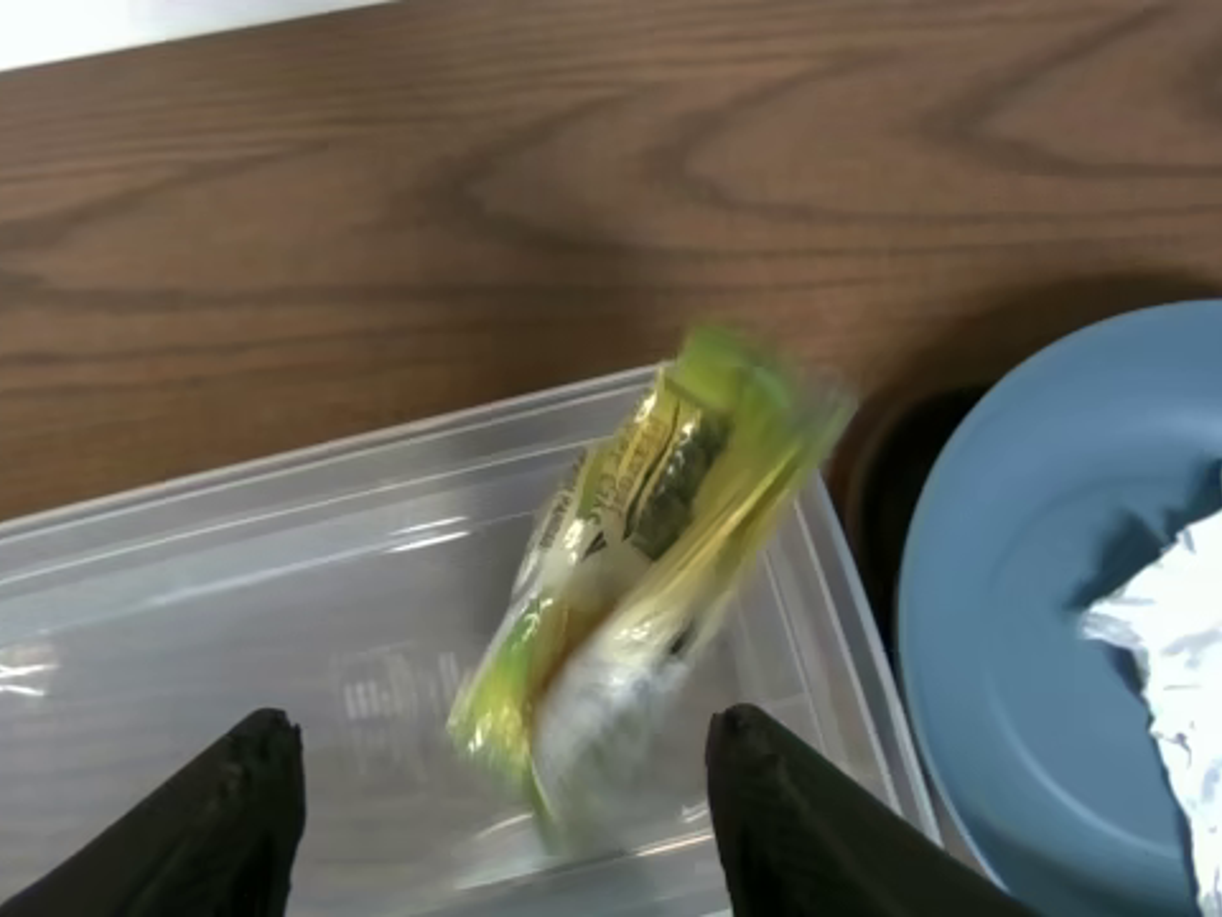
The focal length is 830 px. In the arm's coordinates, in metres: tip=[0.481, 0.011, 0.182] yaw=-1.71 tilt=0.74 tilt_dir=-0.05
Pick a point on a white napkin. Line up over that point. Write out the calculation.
White napkin: pixel (1207, 615)
Where the gripper would land: (534, 718)
Error right in the picture ≈ 0.203 m
Error up in the picture ≈ 0.031 m
Picture right, in the arm's axes = (cos(yaw), sin(yaw)) = (cos(-1.71), sin(-1.71)) = (-0.139, -0.990)
Picture up, in the arm's axes = (-sin(yaw), cos(yaw)) = (0.990, -0.139)
Move = error right × picture right + error up × picture up = 0.203 × (-0.139, -0.990) + 0.031 × (0.990, -0.139) = (0.002, -0.205) m
Goal = tip + move = (0.481, 0.011) + (0.002, -0.205) = (0.483, -0.194) m
Length of the move = √(0.002² + (-0.205)²) = 0.205 m
Lined up already (within 0.02 m)? 0.205 ≥ 0.02, so no
